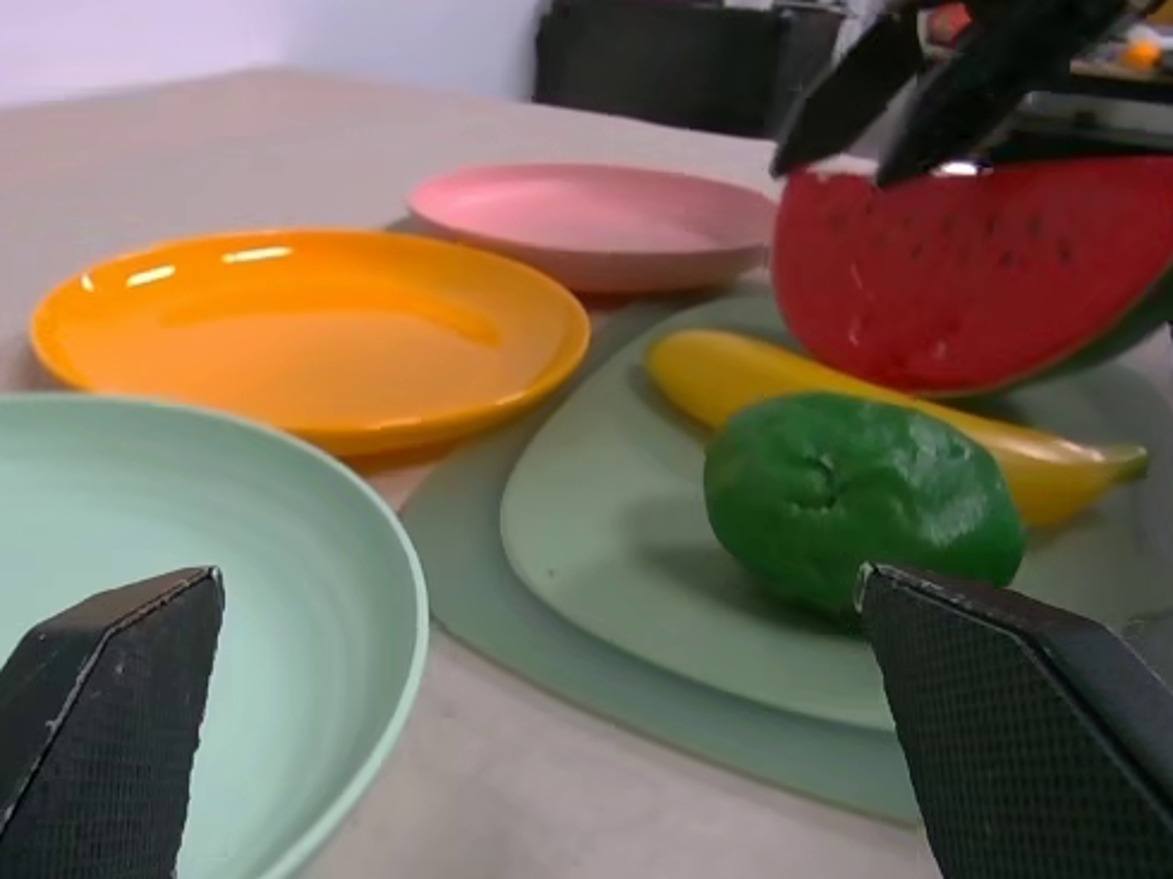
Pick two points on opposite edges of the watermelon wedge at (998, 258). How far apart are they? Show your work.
Actual size ≈ 7.0 cm
Edge pixels: (994, 170), (1004, 387)
Size in pixels = sqrt((1004 - 994)^2 + (387 - 170)^2) = 217 px
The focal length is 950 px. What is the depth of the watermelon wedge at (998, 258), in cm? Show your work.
Distance from the camera = focal length * actual size / size in pixels = 950 * 7.0 / 217 = 30.6 cm
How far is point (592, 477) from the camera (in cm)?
27.4
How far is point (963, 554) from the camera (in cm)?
19.3
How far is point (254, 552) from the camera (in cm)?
22.7
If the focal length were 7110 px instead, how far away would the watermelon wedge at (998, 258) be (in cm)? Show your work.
Distance from the camera = focal length * actual size / size in pixels = 7110 * 7.0 / 217 = 229.4 cm
